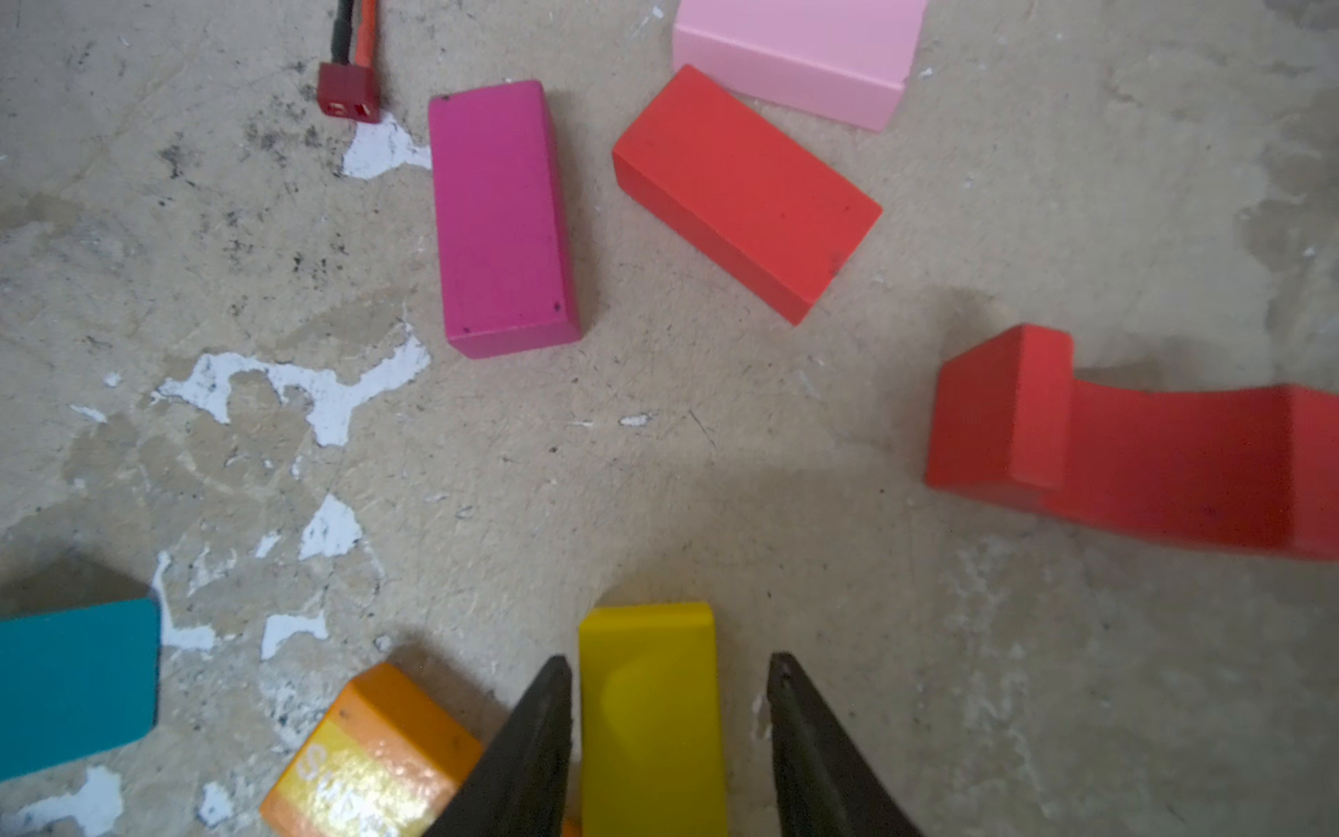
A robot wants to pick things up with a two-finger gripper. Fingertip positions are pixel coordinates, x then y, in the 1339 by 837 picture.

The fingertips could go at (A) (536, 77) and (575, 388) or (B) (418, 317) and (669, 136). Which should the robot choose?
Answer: A

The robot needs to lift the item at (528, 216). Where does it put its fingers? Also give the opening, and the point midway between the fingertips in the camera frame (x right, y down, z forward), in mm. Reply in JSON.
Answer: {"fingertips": [[558, 92], [564, 376]], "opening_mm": 75, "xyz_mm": [-28, -46, 122]}

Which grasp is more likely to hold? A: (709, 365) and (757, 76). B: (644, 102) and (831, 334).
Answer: B

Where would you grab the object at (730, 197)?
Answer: [[676, 287], [796, 133]]

